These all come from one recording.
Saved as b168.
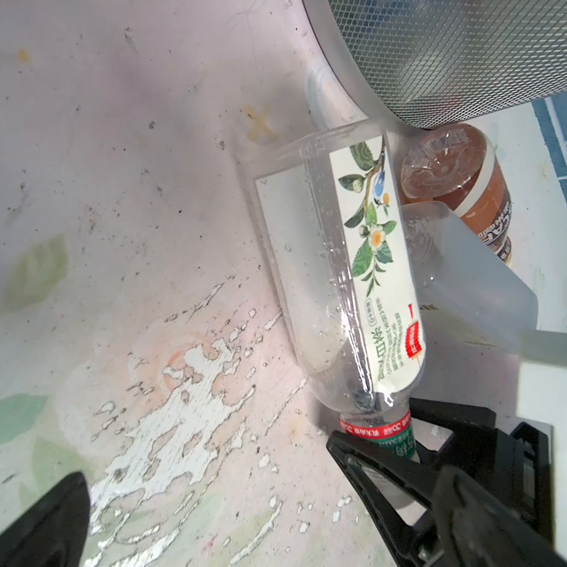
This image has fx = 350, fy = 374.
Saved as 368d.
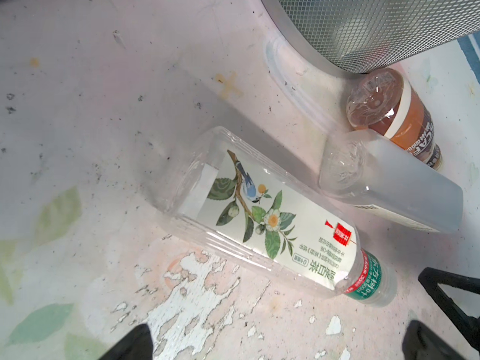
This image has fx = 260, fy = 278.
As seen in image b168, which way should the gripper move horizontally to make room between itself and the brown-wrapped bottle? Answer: left
